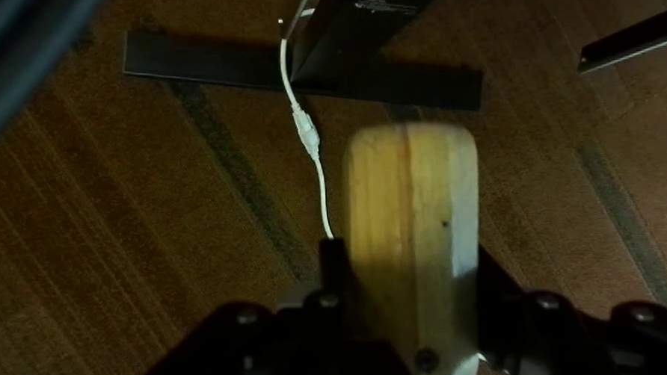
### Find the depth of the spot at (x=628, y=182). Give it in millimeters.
The depth is 1168 mm.

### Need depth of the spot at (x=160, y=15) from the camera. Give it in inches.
Depth: 37.3 in.

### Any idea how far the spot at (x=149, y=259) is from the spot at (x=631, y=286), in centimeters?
They're about 97.0 cm apart.

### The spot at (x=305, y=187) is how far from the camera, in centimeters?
That's 101.5 cm.

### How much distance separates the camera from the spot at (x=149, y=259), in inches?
37.4 in or so.

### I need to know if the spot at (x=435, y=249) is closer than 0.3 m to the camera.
Yes.

